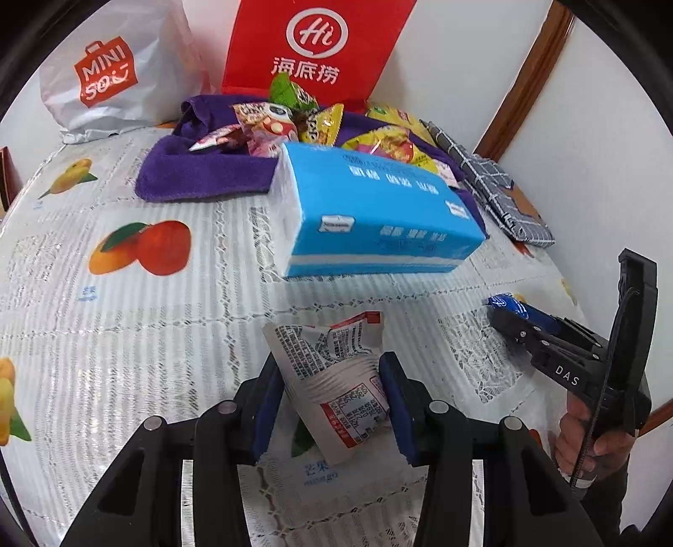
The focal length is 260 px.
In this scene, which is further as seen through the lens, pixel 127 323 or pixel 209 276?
pixel 209 276

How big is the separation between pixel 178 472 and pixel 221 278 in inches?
4.56

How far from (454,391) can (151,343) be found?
18.7cm

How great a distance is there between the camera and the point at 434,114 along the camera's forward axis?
1.563 ft

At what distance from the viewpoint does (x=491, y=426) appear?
0.07 metres

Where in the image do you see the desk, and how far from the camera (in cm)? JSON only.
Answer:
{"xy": [125, 337], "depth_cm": 10.8}

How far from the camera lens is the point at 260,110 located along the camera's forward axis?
0.18 m

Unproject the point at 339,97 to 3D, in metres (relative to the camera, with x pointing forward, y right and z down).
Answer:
(0.307, 0.011, -0.292)

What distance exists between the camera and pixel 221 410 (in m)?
0.07

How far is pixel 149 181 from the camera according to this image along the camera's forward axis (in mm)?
152

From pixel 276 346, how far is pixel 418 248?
11.8 centimetres

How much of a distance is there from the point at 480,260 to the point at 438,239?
13.7 centimetres

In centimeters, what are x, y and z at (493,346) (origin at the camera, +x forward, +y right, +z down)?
(18.7, 13.8, 4.6)

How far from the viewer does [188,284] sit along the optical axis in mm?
140

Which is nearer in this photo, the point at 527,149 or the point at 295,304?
the point at 295,304

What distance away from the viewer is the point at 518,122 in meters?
0.45

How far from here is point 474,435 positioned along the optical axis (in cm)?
6.5
